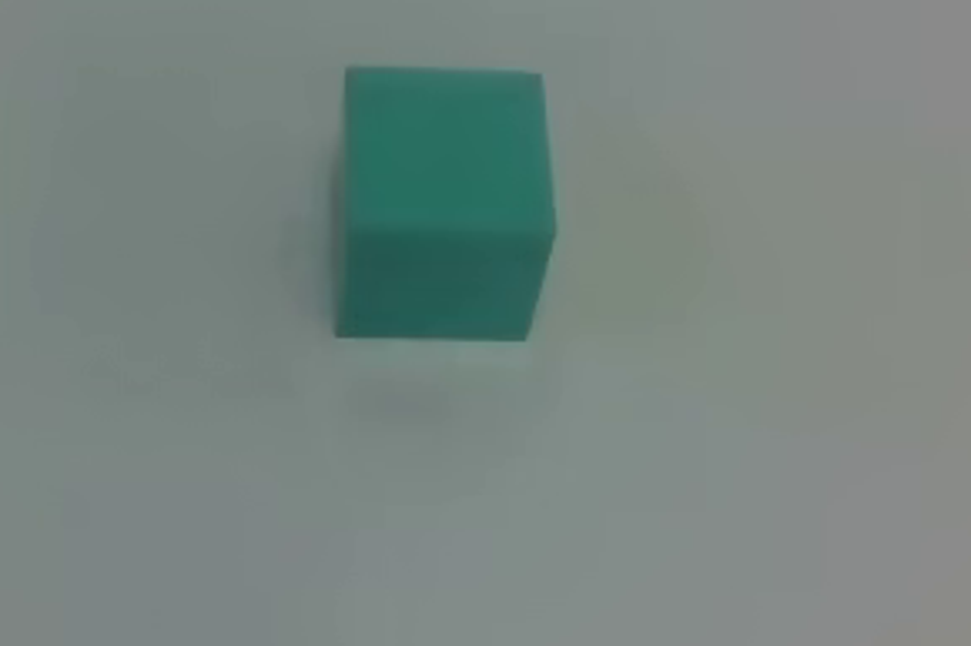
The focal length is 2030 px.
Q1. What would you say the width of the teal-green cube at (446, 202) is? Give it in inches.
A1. The teal-green cube at (446, 202): about 1.6 inches.

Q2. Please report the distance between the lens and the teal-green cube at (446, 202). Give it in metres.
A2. About 0.375 metres.

